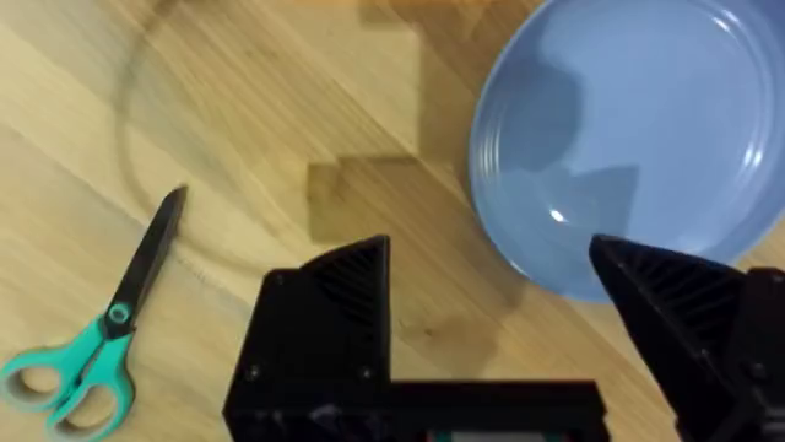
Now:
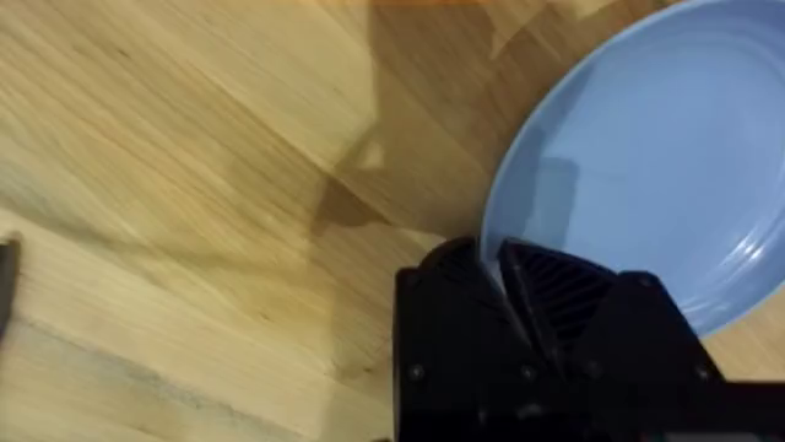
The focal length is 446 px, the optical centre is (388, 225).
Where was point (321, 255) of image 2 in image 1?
[396, 217]
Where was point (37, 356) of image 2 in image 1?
[178, 289]
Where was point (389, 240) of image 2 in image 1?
[451, 207]
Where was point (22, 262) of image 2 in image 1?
[184, 206]
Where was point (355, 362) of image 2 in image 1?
[419, 323]
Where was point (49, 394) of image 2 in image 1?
[180, 324]
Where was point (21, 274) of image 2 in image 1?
[181, 216]
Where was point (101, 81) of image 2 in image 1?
[258, 75]
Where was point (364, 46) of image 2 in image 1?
[437, 51]
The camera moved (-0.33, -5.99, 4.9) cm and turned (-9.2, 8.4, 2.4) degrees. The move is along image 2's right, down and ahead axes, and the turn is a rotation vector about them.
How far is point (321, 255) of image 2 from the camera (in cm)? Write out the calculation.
Match in image 1: (396, 217)
Lens distortion: small
Without the rotation = (396, 217) rotated by (9.2, -8.4, -2.4) degrees = (328, 145)
Parallax in y = 145 - 255 = -110 px
Pixels from centre = 145 - 225 = -80 px
Depth = (focal length * move down - pixels from centre * move ahead) / parallax = (446 * (-5.99) - (-80) * 4.9) / (-110) = (-2671.54 - (-392)) / (-110) = -2279.54 / (-110) = 20.7 cm
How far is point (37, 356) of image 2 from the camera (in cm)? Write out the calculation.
Match in image 1: (178, 289)
Lens distortion: small
Without the rotation = (178, 289) rotated by (9.2, -8.4, -2.4) degrees = (96, 230)
Parallax in y = 230 - 356 = -126 px
Pixels from centre = 230 - 225 = 5 px
Depth = (focal length * move down - pixels from centre * move ahead) / parallax = (446 * (-5.99) - 5 * 4.9) / (-126) = (-2671.54 - 24.5) / (-126) = -2696.04 / (-126) = 21.4 cm
